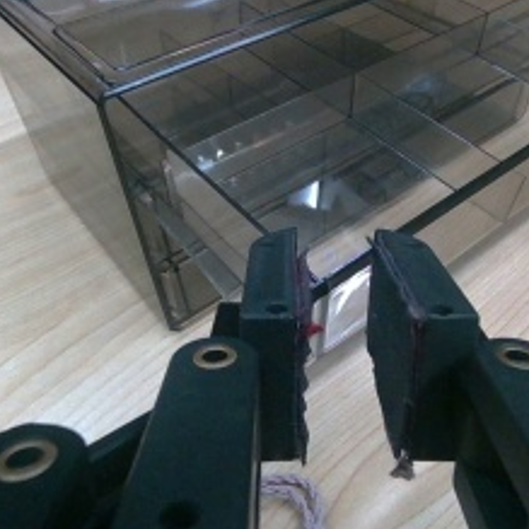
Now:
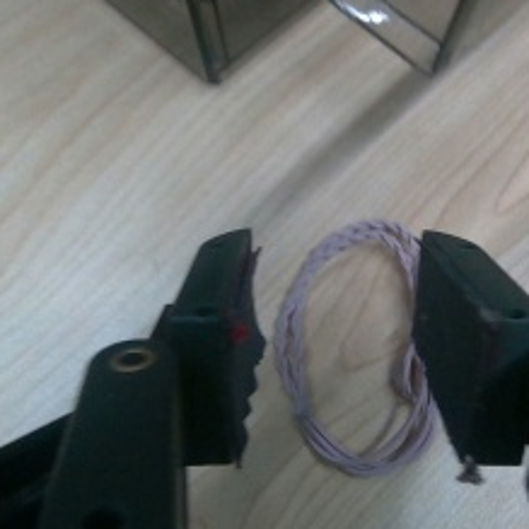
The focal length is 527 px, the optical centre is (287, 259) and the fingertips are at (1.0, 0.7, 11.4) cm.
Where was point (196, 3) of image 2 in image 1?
[159, 272]
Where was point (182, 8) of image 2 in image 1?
[148, 273]
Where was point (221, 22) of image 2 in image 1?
[182, 285]
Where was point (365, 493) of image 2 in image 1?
out of view
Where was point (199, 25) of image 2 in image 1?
[161, 287]
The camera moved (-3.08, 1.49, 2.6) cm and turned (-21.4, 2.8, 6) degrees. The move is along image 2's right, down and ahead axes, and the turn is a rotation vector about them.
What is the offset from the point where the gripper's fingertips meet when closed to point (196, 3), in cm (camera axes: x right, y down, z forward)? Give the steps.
Match in image 1: (159, 272)
Lens distortion: small
Without the rotation = (159, 272) rotated by (21.4, -2.8, -6) degrees = (114, 83)
Parallax in x = 114 − 196 = -82 px
Pixels from centre = 114 − 287 = -173 px
Depth = (focal length × move right − pixels from centre × move ahead) ÷ parallax = (527 × (-3.08) − (-173) × 2.6) ÷ (-82) = (-1623.16 − (-449.8)) ÷ (-82) = -1173.36 ÷ (-82) = 14.3 cm
Right of the camera = (x − centre x) × depth ÷ focal length = (196 − 287) × 14.3 ÷ 527 = -2.5 cm
Down from the camera = (y − centre y) × depth ÷ focal length = (3 − 259) × 14.3 ÷ 527 = -6.9 cm
From the fingertips = (right, down, depth) − fingertips = (-2.5, -6.9, 14.3) − (1.0, 0.7, 11.4) = (-3.5, -7.6, 2.9) cm
Is that point where the fingertips would close? no
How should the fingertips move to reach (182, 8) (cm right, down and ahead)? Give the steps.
Match in image 1: (148, 273)
Lens distortion: small
Without the rotation = (148, 273) rotated by (21.4, -2.8, -6) degrees = (102, 85)
Parallax in x = 102 − 182 = -80 px
Pixels from centre = 102 − 287 = -185 px
Depth = (focal length × move right − pixels from centre × move ahead) ÷ parallax = (527 × (-3.08) − (-185) × 2.6) ÷ (-80) = (-1623.16 − (-481)) ÷ (-80) = -1142.16 ÷ (-80) = 14.3 cm
Right of the camera = (x − centre x) × depth ÷ focal length = (182 − 287) × 14.3 ÷ 527 = -2.8 cm
Down from the camera = (y − centre y) × depth ÷ focal length = (8 − 259) × 14.3 ÷ 527 = -6.8 cm
From the fingertips = (right, down, depth) − fingertips = (-2.8, -6.8, 14.3) − (1.0, 0.7, 11.4) = (-3.8, -7.5, 2.9) cm
Is that point where the fingertips would close? no
